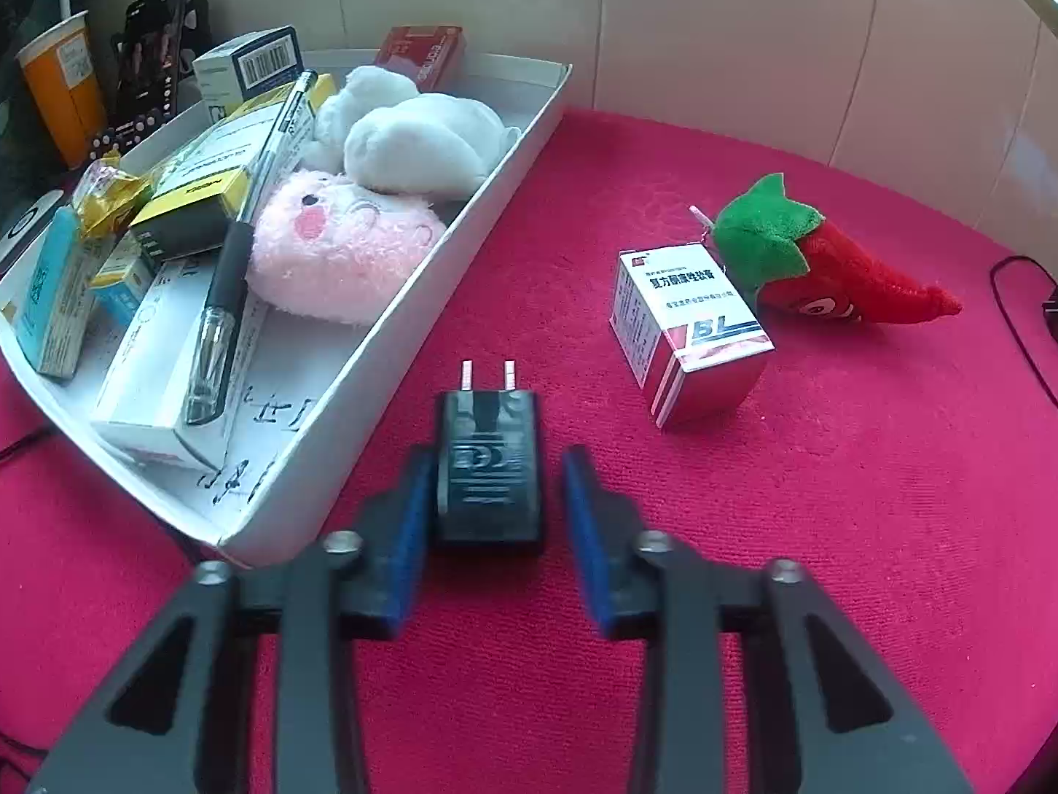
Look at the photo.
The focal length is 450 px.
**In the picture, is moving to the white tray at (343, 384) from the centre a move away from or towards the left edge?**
towards

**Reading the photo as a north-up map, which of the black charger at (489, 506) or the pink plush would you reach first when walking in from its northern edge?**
the pink plush

